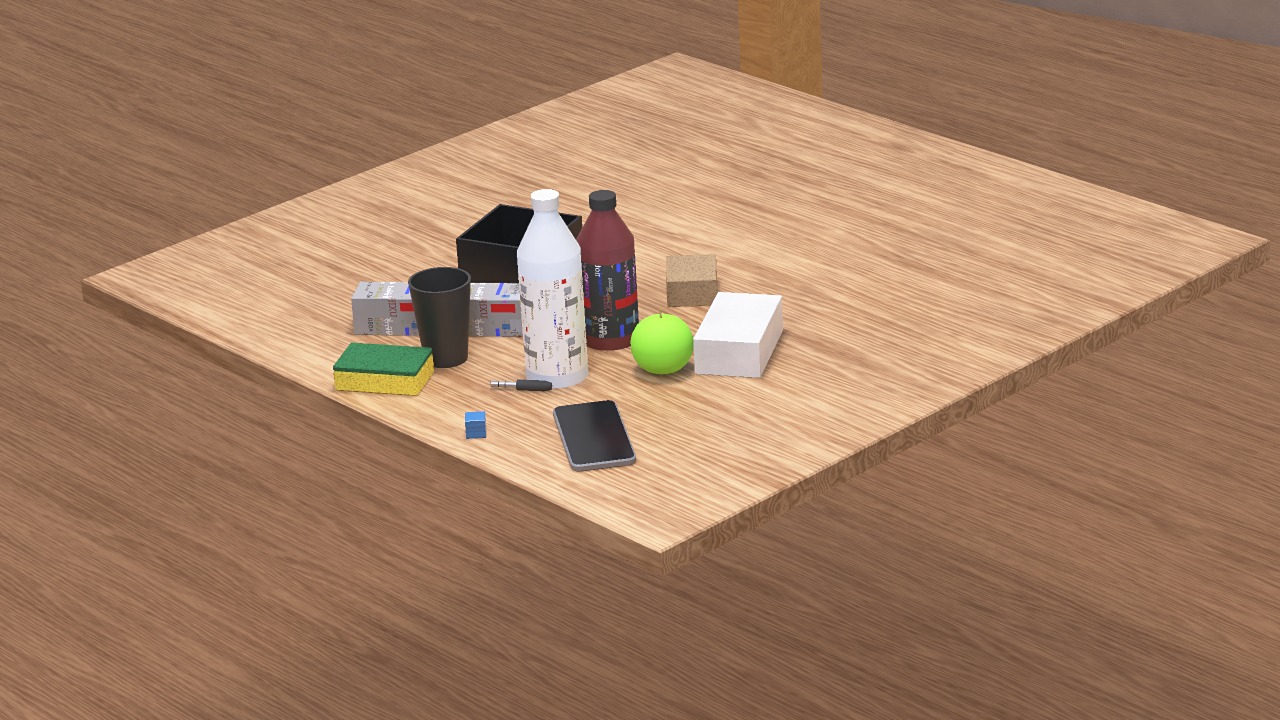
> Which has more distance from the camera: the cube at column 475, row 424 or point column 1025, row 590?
point column 1025, row 590
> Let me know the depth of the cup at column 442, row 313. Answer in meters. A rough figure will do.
3.5
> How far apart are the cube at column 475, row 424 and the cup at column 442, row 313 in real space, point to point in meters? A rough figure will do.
0.2
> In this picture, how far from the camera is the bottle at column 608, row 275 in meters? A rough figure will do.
3.5
